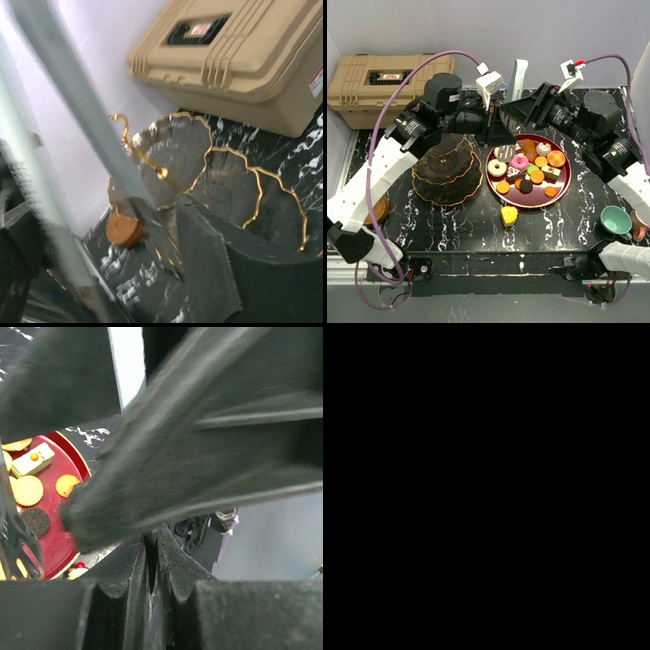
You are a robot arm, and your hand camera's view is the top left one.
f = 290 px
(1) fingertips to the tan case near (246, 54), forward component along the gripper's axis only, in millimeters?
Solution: 331 mm
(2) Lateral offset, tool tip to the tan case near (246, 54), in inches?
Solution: 8 in right
